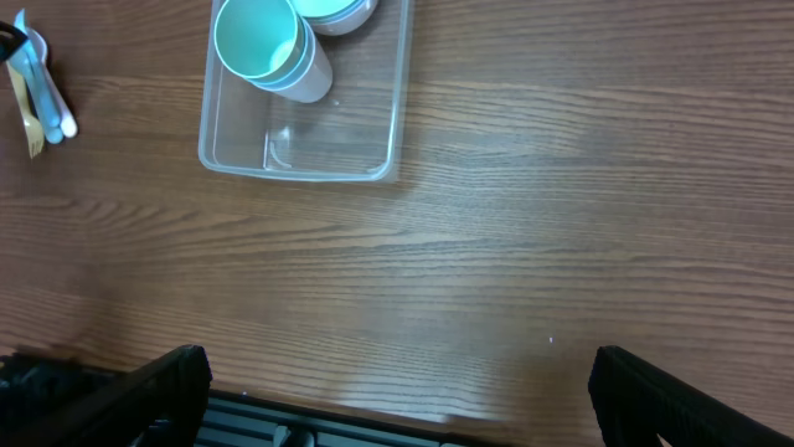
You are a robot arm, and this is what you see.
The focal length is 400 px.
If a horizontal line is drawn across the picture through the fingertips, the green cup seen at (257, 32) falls above it.
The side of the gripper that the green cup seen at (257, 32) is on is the left.
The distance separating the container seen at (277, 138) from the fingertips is 41.3 cm.
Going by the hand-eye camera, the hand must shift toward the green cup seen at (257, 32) up.
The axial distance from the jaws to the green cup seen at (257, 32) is 33.5 cm.
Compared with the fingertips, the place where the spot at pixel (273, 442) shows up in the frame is lower.
